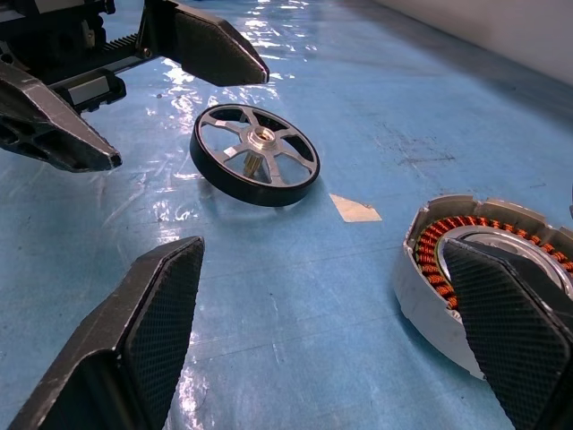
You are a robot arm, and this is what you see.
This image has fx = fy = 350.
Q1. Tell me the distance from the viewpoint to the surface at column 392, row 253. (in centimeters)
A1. Approx. 20.2 cm.

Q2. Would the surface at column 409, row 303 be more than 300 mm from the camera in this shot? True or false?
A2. False.

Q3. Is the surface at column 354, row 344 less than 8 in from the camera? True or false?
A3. True.

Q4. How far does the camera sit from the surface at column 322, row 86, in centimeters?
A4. Approx. 39.5 cm.

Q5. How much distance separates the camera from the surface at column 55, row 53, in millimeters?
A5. Approx. 142 mm.

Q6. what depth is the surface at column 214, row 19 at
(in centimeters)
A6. Approx. 14.7 cm.

